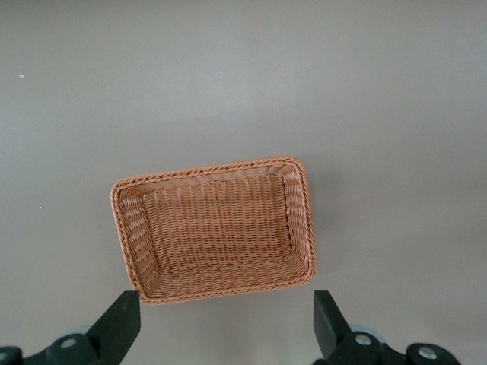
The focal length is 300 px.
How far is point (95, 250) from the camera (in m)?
0.587
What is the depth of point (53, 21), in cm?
51.5
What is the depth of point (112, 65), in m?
0.530
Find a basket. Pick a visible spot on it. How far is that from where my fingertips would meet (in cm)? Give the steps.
Where the fingertips would meet: pixel (227, 297), depth ≈ 16.4 cm
Basket: pixel (221, 230), depth ≈ 57.9 cm
Ahead = object depth - fingertip depth = 57.9 - 16.4 = 41.5 cm
Right of the fingertips ≈ -3.8 cm
Down from the fingertips ≈ 2.5 cm
Total distance = √(ahead² + right² + down²) = √(41.5² + (-3.8)² + 2.5²) = 41.7 cm
